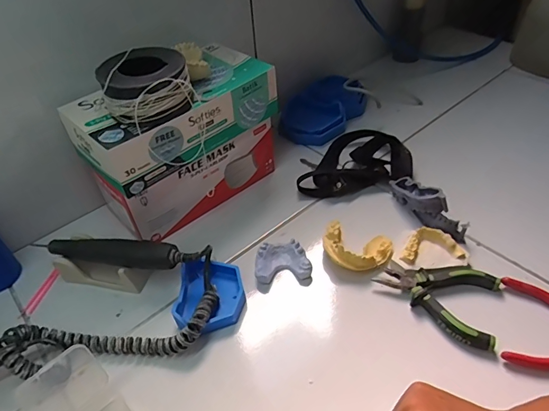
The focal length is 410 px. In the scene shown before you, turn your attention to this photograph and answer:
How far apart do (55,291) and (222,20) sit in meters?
0.399

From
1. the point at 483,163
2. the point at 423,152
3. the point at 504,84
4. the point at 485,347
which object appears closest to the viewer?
the point at 485,347

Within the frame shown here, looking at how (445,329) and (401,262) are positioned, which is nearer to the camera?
(445,329)

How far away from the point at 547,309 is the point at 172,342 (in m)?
0.350

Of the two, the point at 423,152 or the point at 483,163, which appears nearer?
the point at 483,163

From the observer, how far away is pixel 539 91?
699 mm

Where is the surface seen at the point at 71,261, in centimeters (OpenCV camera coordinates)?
(-21.3, 5.9, 43.1)

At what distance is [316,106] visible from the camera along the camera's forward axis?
2.012 ft

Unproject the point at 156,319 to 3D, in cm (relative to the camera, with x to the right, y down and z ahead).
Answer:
(-11.9, 11.4, 41.4)

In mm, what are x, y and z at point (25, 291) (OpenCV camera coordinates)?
(-271, 94, 448)

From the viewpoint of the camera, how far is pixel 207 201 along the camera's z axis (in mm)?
496

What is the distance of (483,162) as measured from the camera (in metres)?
0.951

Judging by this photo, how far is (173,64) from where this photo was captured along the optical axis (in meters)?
0.396

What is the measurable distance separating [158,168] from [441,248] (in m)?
0.305

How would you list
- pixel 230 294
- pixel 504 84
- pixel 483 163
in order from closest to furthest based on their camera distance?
1. pixel 230 294
2. pixel 504 84
3. pixel 483 163

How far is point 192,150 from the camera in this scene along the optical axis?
1.427 ft

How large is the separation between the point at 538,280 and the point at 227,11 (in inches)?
19.14

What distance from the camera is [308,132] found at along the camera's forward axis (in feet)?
1.927

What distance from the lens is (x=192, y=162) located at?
454 mm

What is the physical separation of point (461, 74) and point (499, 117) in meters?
0.114

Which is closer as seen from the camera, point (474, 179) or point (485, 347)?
point (485, 347)

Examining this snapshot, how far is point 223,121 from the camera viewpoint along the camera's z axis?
447 mm

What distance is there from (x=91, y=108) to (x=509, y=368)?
46.0 centimetres
